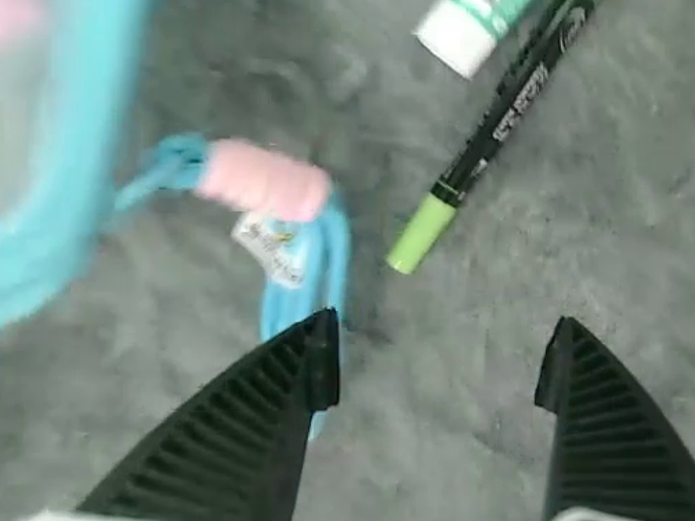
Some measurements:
Query: What depth would a depth sensor at the camera report for the surface at 379,230? Roughly is fine. Reply in plain English.
Result: It's roughly 20 centimeters from the lens.
Query: Which is farther away in this picture, the surface at 79,397 or the surface at 564,43? Reply in plain English.
Result: The farther one is the surface at 79,397.
Query: Where along the depth axis is the surface at 491,94, counting from the camera? Roughly is fine. Reply in plain English.
Result: Estimated at 18 centimeters.
Query: What is the Euclidean distance between the surface at 510,2 and the surface at 379,230? Roughly is fine. Reply in plain English.
Result: It's about 8 centimeters.
Query: Which of the surface at 510,2 or the surface at 109,380 is the shorter distance from the camera? Reply in plain English.
Result: The nearer one is the surface at 510,2.
Query: Distance of the surface at 79,397 relative to the surface at 491,94? Roughly is fine. Reply in plain English.
Result: Best guess: 17 centimeters.
Query: What is the distance between the camera and the surface at 300,166? Roughly is fine. Reply in plain English.
Result: It's 16 centimeters away.
Query: How far from the surface at 564,43 is the surface at 109,380? Roughly is fine. Reply in plain English.
Result: Estimated: 18 centimeters.
